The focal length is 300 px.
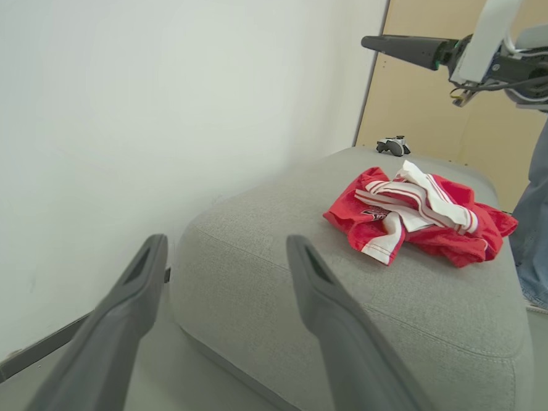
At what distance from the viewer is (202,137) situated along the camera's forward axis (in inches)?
35.23

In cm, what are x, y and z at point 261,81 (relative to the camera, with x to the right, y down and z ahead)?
(-4.5, -43.6, 107.4)

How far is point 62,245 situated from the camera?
23.80 inches

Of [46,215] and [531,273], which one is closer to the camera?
[46,215]

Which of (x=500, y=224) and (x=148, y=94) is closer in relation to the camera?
(x=500, y=224)

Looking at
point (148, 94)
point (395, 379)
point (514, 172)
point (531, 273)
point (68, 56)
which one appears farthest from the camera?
point (514, 172)

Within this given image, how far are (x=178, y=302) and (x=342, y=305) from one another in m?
0.589

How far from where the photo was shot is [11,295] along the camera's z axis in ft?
1.748

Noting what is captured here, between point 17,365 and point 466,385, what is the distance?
83.7 centimetres

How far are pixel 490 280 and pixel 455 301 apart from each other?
105mm

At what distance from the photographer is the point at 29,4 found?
1.455 feet

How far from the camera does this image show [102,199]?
661 millimetres

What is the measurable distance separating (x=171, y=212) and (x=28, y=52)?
51.5 cm

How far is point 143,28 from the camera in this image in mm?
630

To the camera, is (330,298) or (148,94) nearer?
(330,298)

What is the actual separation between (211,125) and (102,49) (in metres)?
0.381

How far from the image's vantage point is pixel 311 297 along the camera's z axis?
86mm

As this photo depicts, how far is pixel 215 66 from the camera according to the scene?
2.798ft

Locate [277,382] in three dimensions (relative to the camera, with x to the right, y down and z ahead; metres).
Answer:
(0.007, 0.308, 0.505)

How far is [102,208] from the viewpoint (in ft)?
2.189

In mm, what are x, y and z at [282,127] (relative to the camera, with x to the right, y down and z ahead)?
(36, -331, 1310)

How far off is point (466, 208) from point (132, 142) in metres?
0.676

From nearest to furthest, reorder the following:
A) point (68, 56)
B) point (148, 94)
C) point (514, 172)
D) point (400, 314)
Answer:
point (400, 314), point (68, 56), point (148, 94), point (514, 172)
